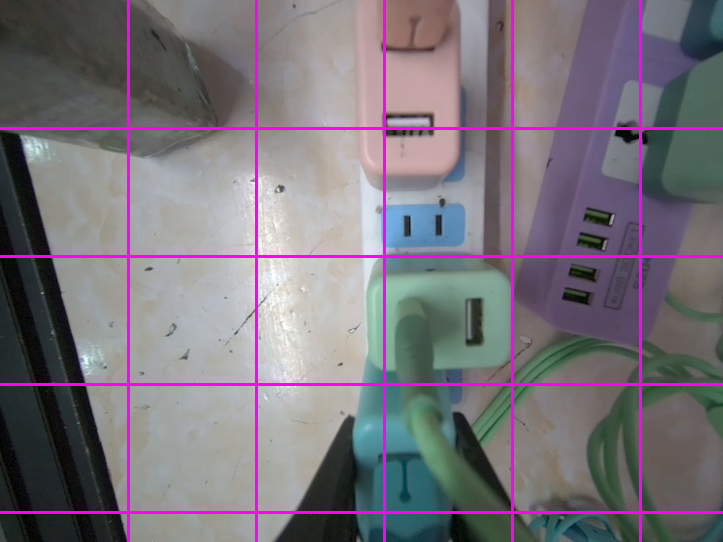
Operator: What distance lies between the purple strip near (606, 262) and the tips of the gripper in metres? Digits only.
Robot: 0.102
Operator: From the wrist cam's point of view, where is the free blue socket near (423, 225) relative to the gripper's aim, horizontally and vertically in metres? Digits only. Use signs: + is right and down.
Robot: (0.010, -0.044)
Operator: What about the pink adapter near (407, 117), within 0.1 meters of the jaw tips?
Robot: Yes.
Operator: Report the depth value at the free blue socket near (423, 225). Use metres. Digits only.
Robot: 0.121
